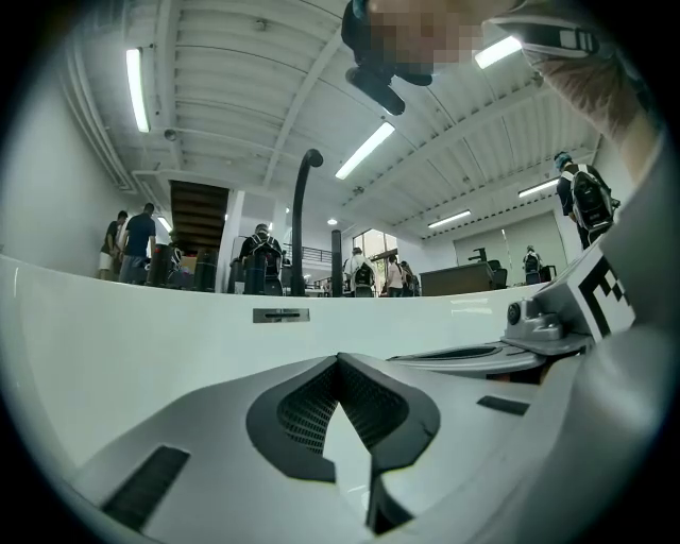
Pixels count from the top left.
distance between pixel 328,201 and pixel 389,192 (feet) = 5
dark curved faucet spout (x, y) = 298,213
